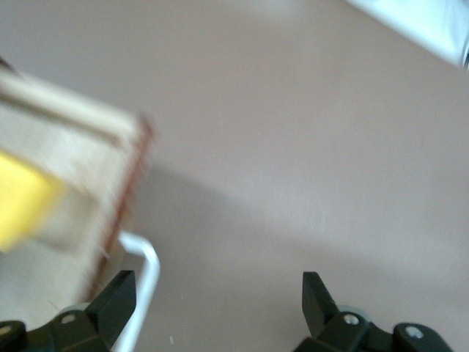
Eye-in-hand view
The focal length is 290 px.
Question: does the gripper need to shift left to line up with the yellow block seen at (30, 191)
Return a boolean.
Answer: true

